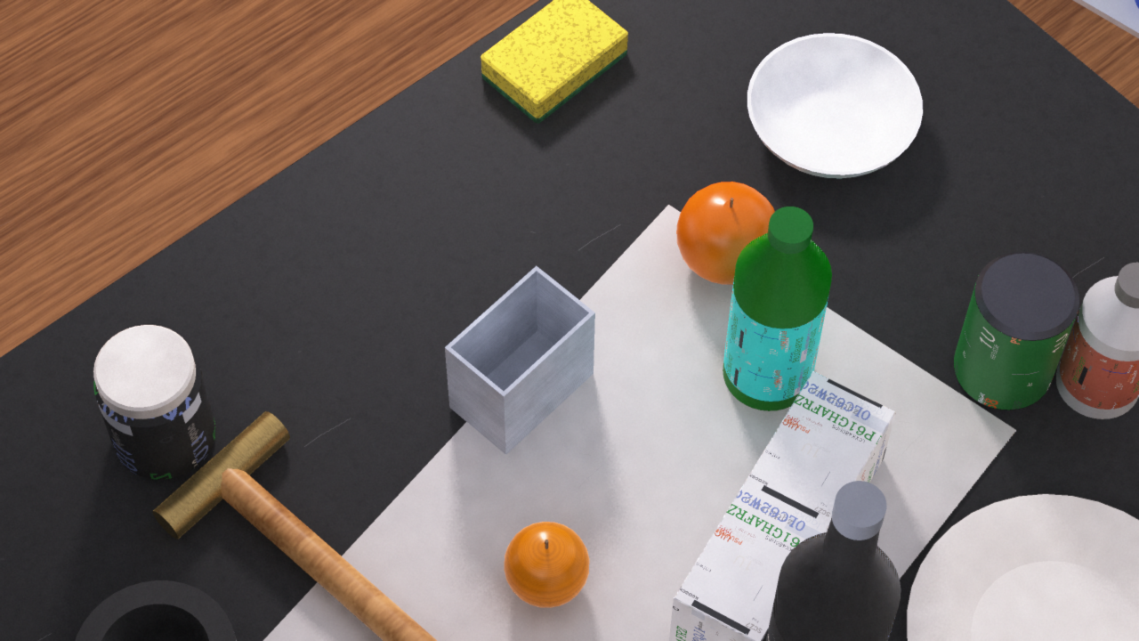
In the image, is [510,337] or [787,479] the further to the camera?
[510,337]

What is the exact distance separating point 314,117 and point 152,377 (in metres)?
1.293

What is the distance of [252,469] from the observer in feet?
5.407

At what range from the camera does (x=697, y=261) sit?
5.604 ft

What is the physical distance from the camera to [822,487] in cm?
157.7

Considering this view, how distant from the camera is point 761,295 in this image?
1.570 meters

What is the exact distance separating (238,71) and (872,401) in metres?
1.466

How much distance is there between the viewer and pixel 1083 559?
1626mm

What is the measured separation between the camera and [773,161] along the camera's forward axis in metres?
1.810

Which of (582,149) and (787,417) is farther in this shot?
(582,149)

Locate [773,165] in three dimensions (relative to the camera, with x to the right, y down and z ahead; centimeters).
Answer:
(16.2, -12.3, 180.9)

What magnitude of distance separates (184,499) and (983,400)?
23.15 inches

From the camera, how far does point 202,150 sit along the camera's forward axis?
2.818 m

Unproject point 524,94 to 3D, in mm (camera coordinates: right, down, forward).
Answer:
(-36, -179, 1810)

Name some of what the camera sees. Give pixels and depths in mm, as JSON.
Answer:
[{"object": "sponge", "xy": [553, 56], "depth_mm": 1827}]

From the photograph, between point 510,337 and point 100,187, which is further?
point 100,187

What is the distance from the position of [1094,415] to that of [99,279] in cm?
140.8

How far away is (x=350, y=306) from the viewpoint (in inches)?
68.45
